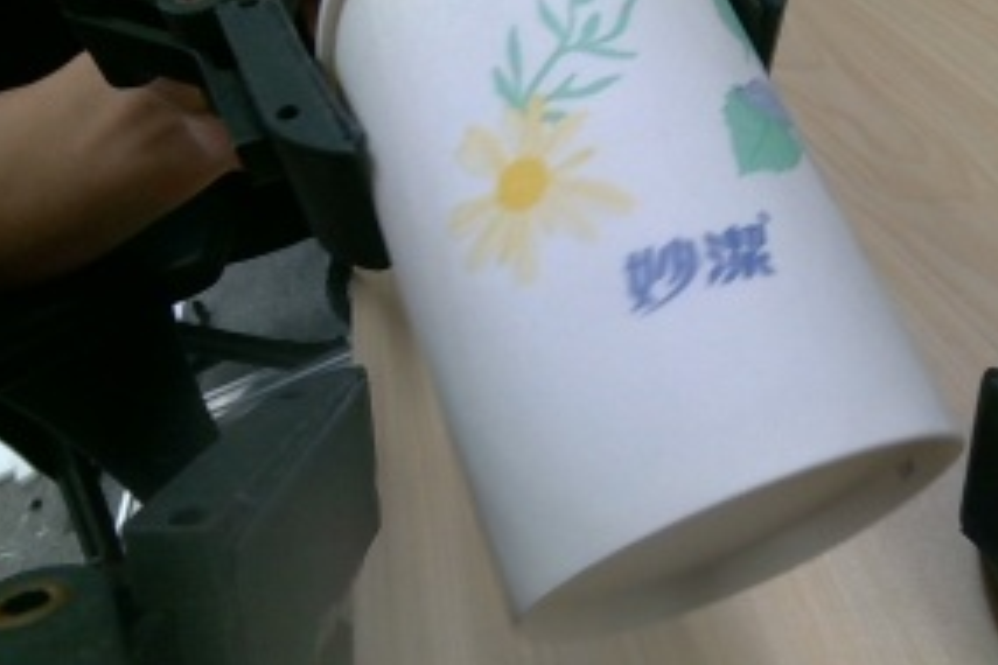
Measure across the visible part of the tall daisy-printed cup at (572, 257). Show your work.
True size ≈ 4.2 cm
Edges: (412, 314), (815, 171)
Size in pixels = sqrt((815 - 412)^2 + (314 - 171)^2) = 428 px
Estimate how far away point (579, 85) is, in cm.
6.8
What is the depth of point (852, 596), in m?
0.20
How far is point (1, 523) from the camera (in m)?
1.41
